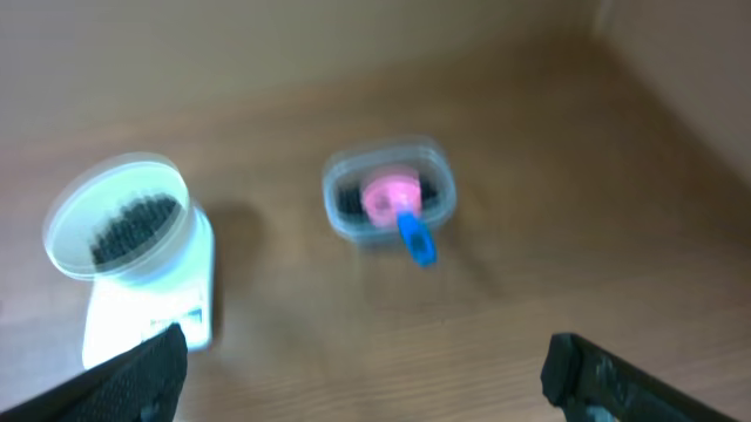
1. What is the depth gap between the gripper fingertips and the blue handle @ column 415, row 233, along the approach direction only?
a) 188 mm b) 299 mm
b) 299 mm
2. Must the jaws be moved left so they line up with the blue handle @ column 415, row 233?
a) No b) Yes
a) No
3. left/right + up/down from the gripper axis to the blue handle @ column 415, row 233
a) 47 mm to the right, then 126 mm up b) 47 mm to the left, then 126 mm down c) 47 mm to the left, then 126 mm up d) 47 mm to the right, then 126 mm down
d) 47 mm to the right, then 126 mm down
